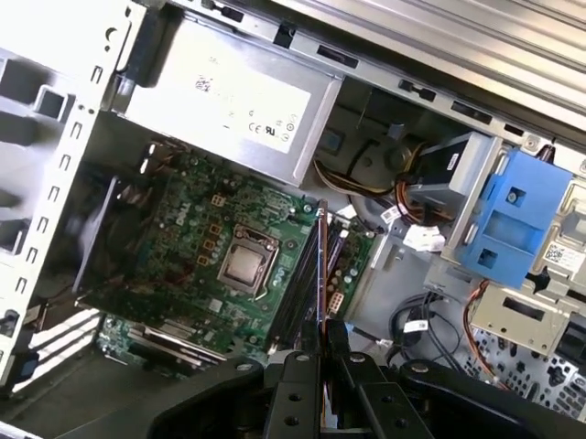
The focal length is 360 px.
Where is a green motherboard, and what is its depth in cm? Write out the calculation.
Position in the image: (221, 249)
Endpoints: (169, 333), (235, 172)
Size in the image = sqrt((235 - 169)^2 + (333 - 172)^2) = 174 px
Physical size: about 17.4 cm
Depth = focal length * physical size / size in the image = 360 * 17.4 / 174 = 36.0 cm
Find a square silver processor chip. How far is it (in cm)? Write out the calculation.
Position in the image: (249, 260)
Endpoints: (236, 289), (259, 232)
Size in the image = sqrt((259 - 236)^2 + (289 - 232)^2) = 61 px
Physical size: about 6.7 cm
Depth = focal length * physical size / size in the image = 360 * 6.7 / 61 = 39.5 cm
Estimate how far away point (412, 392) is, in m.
0.106
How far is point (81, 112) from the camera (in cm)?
23.0
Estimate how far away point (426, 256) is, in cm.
27.1
